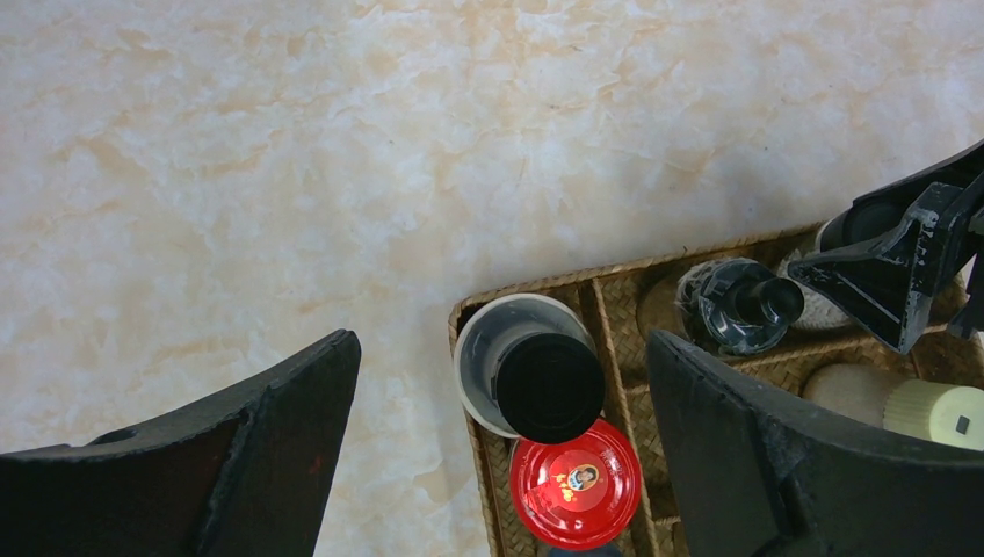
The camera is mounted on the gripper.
* **gripper tip distance to the red lid at (576, 478) (mm):** 132
* **distance, fingertips to the tall bottle at (739, 304) (mm):** 180
* **end effector to the tray at (938, 364) axial (mm):** 110
